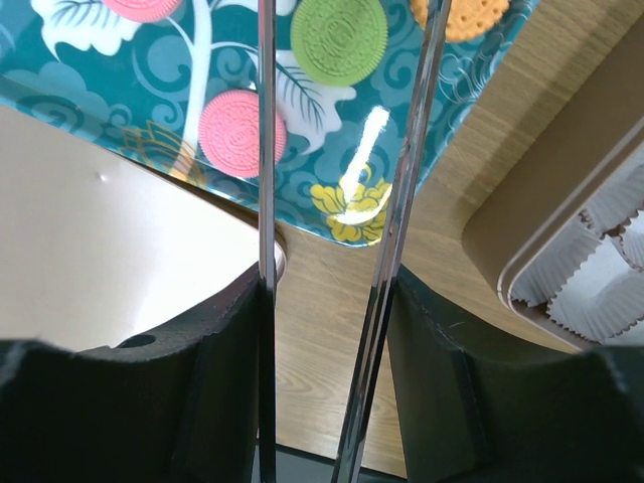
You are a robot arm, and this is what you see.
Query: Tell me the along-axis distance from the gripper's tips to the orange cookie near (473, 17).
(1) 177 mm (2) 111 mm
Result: (2) 111 mm
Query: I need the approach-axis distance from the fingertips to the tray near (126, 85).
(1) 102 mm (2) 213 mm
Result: (1) 102 mm
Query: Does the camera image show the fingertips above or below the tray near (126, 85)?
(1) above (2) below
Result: (2) below
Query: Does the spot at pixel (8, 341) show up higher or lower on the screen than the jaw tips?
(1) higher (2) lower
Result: (2) lower
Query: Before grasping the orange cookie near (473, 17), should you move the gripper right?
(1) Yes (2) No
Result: (1) Yes
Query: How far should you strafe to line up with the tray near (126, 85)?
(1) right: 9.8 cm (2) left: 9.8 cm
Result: (2) left: 9.8 cm
